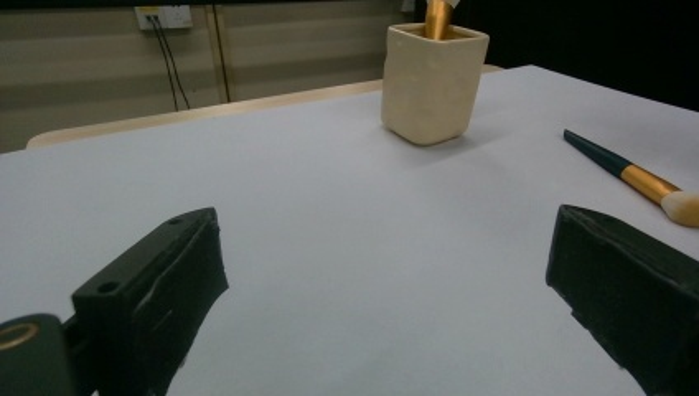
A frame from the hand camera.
- range the makeup brush at [678, 202] to the cream square cup at [432, 68]: 23.0cm
- the cream square cup width (real): 9.4cm
- the cream square cup range from camera: 33.0cm
- the makeup brush at [678, 202] camera range: 28.7cm
